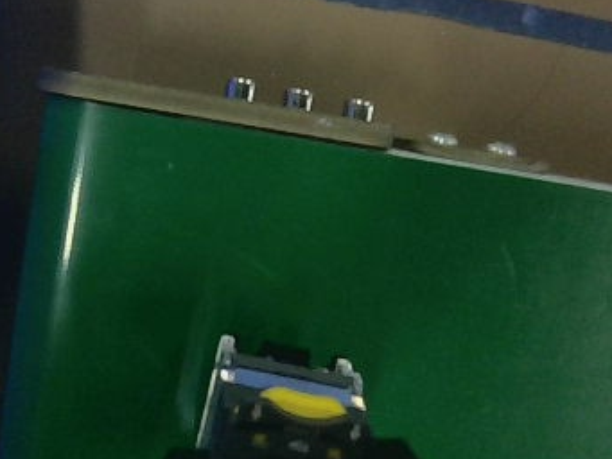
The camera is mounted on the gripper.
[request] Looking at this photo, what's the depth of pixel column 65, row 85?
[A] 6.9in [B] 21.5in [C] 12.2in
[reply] A
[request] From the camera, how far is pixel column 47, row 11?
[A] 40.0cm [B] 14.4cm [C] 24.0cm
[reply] C
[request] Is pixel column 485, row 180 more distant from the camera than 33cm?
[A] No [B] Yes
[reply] A
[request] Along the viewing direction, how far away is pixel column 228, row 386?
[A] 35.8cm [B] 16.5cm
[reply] B
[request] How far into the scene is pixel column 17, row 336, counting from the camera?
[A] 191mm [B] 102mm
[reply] A
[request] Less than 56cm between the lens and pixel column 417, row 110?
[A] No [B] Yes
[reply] B
